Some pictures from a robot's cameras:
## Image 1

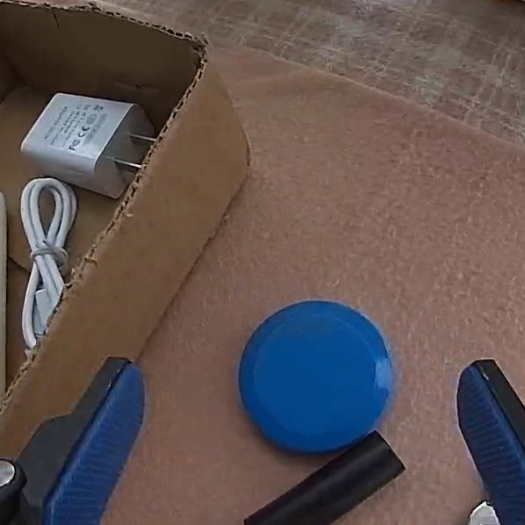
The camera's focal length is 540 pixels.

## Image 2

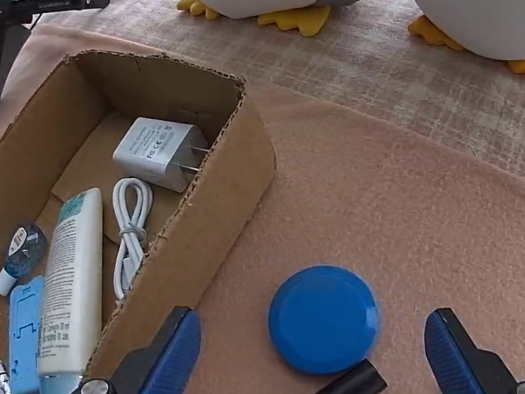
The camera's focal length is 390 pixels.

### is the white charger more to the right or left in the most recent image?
Left.

